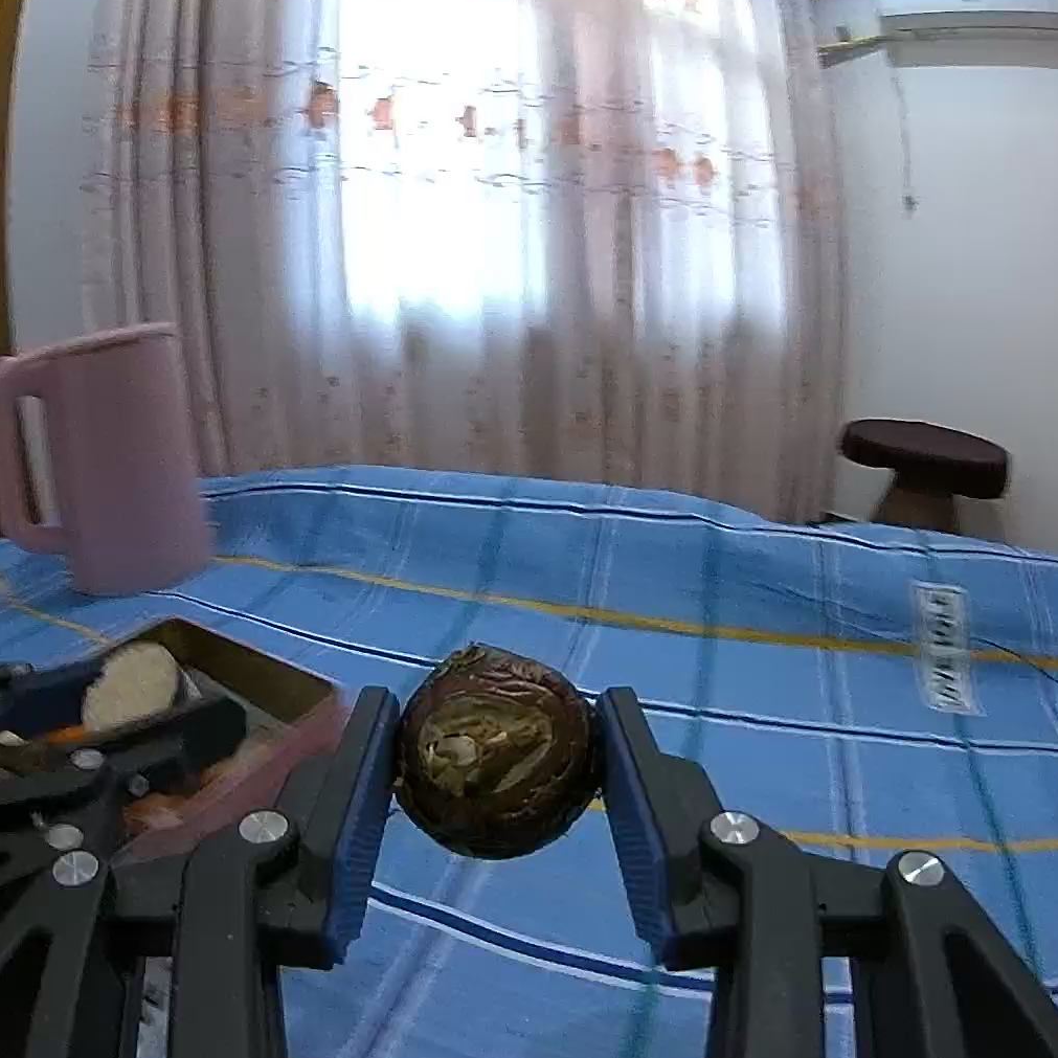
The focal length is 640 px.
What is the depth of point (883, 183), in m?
1.820
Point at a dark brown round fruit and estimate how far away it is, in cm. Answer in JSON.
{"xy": [498, 745], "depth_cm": 10.1}
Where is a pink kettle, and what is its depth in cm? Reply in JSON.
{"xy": [132, 529], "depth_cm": 46.1}
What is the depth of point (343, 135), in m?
1.013
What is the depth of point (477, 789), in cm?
9.8
